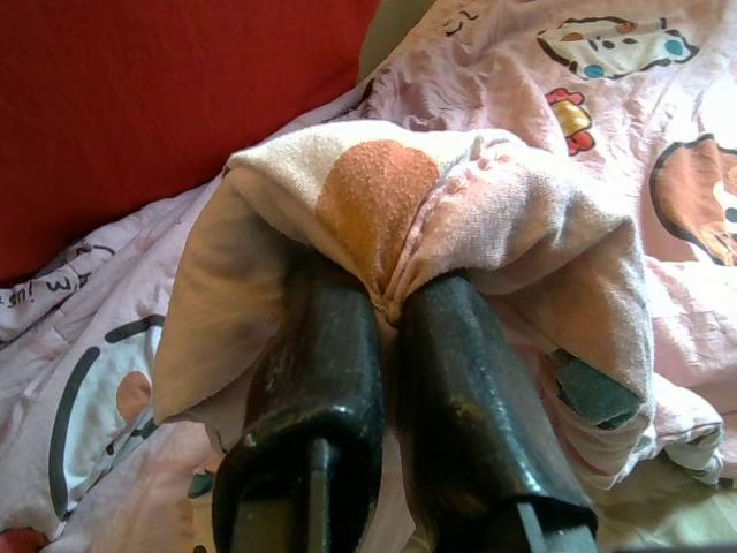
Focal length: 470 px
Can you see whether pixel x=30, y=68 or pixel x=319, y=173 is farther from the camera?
pixel x=30, y=68

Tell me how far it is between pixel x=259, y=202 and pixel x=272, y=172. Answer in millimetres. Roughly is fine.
7

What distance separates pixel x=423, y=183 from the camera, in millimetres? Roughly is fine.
74

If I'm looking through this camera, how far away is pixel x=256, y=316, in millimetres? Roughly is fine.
97

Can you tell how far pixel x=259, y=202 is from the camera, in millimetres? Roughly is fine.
84

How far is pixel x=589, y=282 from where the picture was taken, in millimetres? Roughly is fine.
99

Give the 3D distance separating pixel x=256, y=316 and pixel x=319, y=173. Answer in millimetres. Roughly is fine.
35

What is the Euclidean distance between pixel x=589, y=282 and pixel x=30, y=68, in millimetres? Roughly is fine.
337

